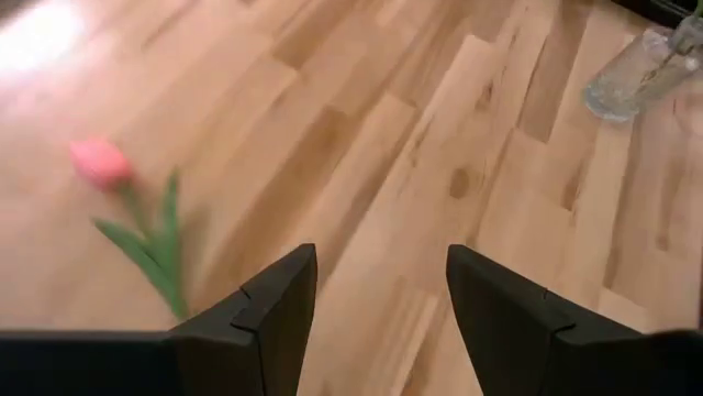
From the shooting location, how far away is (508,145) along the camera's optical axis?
0.368 m

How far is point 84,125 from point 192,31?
0.140 metres

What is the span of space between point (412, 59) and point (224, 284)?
0.986 feet

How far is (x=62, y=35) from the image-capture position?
33.1cm

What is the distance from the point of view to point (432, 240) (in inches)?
12.28

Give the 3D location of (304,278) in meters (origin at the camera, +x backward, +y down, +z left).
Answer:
(-0.085, 0.019, 0.012)

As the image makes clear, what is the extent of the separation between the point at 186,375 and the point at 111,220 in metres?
0.293

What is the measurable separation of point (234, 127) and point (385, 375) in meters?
0.244

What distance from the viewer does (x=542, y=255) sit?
0.324m

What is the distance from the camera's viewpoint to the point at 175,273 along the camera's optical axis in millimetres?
265

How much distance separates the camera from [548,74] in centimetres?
42.1

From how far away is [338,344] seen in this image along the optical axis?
10.48 inches

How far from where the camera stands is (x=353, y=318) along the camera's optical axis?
27.5cm

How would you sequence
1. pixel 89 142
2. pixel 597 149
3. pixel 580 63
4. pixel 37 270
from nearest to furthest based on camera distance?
1. pixel 37 270
2. pixel 89 142
3. pixel 597 149
4. pixel 580 63

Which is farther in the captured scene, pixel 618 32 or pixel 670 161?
pixel 618 32

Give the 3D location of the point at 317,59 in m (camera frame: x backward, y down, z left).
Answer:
(-0.372, -0.147, 0.037)

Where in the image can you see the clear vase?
(644, 66)

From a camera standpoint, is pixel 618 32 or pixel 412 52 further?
pixel 618 32
